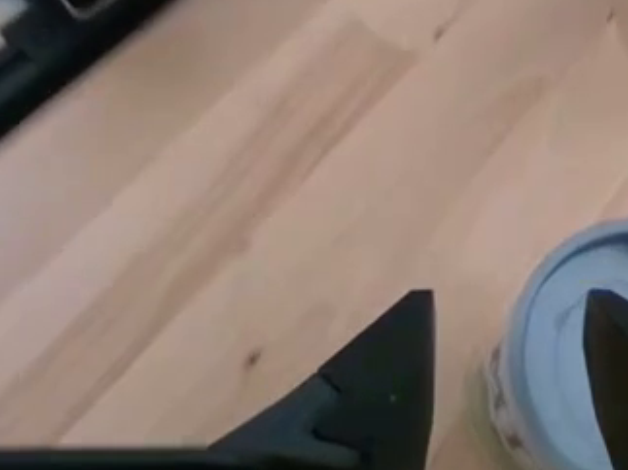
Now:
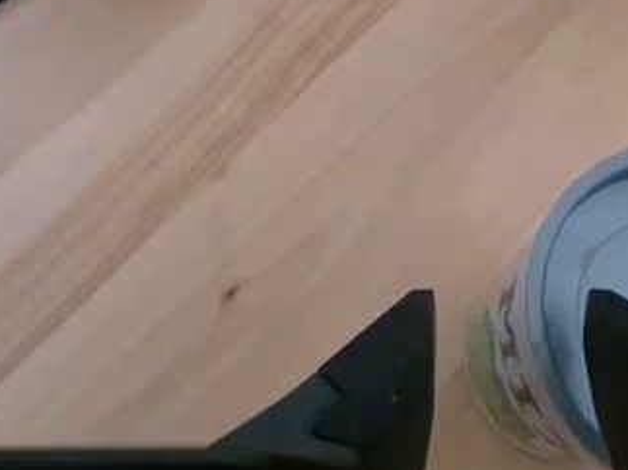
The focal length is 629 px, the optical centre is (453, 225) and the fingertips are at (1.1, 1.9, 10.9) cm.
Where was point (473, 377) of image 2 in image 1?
[474, 427]
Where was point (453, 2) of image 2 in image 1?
[441, 87]
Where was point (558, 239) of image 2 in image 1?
[536, 302]
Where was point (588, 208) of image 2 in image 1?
[561, 275]
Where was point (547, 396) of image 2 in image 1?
[535, 441]
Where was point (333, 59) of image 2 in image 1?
[335, 143]
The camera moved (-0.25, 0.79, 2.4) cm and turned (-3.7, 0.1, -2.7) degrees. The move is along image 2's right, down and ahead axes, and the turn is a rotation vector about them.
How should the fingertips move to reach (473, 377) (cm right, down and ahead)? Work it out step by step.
Same point in image 1: (474, 427)
Lens distortion: small
Without the rotation = (474, 427) rotated by (3.7, -0.1, 2.7) degrees = (464, 384)
Disparity in x = 464 − 473 = -9 px, too small to triangulate
Depth ≈ 18.8 cm
Right of the camera = (x − centre x) × depth ÷ focal length = (473 − 453) × 18.8 ÷ 629 = 0.6 cm
Down from the camera = (y − centre y) × depth ÷ focal length = (377 − 225) × 18.8 ÷ 629 = 4.5 cm
From the fingertips = (right, down, depth) − fingertips = (0.6, 4.5, 18.8) − (1.1, 1.9, 10.9) = (-0.5, 2.6, 7.9) cm
Between the fingers? no
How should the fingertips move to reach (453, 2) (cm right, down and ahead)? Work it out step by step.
Same point in image 1: (441, 87)
Lens distortion: small
Without the rotation = (441, 87) rotated by (3.7, -0.1, 2.7) degrees = (447, 43)
Disparity in y = 43 − 2 = 41 px
Pixels from centre = 43 − 225 = -182 px
Depth = (focal length × move down − pixels from centre × move ahead) ÷ disparity = (629 × 0.79 − (-182) × 2.4) ÷ 41 = (496.91 − (-436.8)) ÷ 41 = 933.71 ÷ 41 = 22.8 cm
Right of the camera = (x − centre x) × depth ÷ focal length = (453 − 453) × 22.8 ÷ 629 = 0.0 cm
Down from the camera = (y − centre y) × depth ÷ focal length = (2 − 225) × 22.8 ÷ 629 = -8.1 cm
From the fingertips = (right, down, depth) − fingertips = (0.0, -8.1, 22.8) − (1.1, 1.9, 10.9) = (-1.1, -10.0, 11.9) cm
Between the fingers? no
